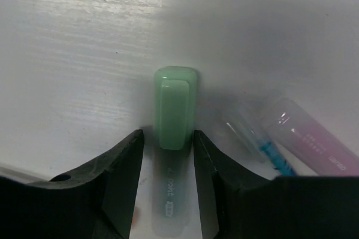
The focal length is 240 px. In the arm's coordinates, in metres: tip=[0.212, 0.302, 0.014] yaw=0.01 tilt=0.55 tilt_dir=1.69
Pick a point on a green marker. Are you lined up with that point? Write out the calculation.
Green marker: at (174, 107)
Where the gripper would land: (167, 136)
Error right in the image: about 0.006 m
Error up in the image: about 0.023 m
Image right, in the arm's axes = (cos(yaw), sin(yaw)) = (cos(0.01), sin(0.01)) = (1.000, 0.010)
Image up, in the arm's axes = (-sin(yaw), cos(yaw)) = (-0.010, 1.000)
Move = error right * image right + error up * image up = 0.006 * (1.000, 0.010) + 0.023 * (-0.010, 1.000) = (0.006, 0.023) m
New position = tip + move = (0.212, 0.302) + (0.006, 0.023) = (0.218, 0.325) m
Distance to move = sqrt(0.006^2 + 0.023^2) = 0.024 m
Lined up (within 0.02 m)? 0.024 >= 0.02, so no
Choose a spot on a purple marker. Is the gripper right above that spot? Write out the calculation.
Purple marker: at (315, 144)
Where the gripper would land: (167, 136)
Error right in the image: about 0.095 m
Error up in the image: about -0.005 m
Image right, in the arm's axes = (cos(yaw), sin(yaw)) = (cos(0.01), sin(0.01)) = (1.000, 0.010)
Image up, in the arm's axes = (-sin(yaw), cos(yaw)) = (-0.010, 1.000)
Move = error right * image right + error up * image up = 0.095 * (1.000, 0.010) + (-0.005) * (-0.010, 1.000) = (0.095, -0.004) m
New position = tip + move = (0.212, 0.302) + (0.095, -0.004) = (0.307, 0.298) m
Distance to move = sqrt(0.095^2 + (-0.004)^2) = 0.095 m
Lined up (within 0.02 m)? 0.095 >= 0.02, so no
